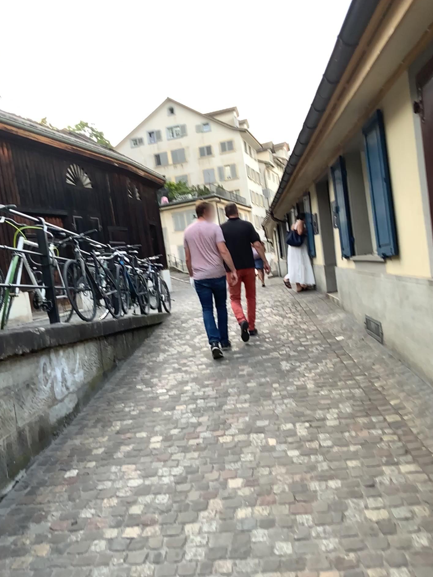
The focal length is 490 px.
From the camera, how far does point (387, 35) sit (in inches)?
118

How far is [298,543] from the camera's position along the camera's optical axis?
7.42 feet

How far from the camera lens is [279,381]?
4627mm

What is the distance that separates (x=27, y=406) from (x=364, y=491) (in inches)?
93.2

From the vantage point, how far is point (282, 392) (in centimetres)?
431

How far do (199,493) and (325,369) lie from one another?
2.30 metres

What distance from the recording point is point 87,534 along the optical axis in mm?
2553

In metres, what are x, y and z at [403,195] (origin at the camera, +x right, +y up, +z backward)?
(1.48, 0.73, -3.85)

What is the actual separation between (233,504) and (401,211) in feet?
8.63

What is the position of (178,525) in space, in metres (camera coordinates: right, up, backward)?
(-0.19, -1.22, -2.53)

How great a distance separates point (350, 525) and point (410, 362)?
2198 mm

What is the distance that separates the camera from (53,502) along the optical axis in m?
2.92

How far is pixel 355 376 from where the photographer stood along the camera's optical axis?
14.5 ft

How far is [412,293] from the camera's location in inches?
152

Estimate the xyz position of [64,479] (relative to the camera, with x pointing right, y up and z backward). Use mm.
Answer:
(-994, -1248, -3195)

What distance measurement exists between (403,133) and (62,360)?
10.9ft

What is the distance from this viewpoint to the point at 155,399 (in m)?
4.57

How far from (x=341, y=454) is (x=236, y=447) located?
0.71 m

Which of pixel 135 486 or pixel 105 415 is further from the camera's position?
pixel 105 415
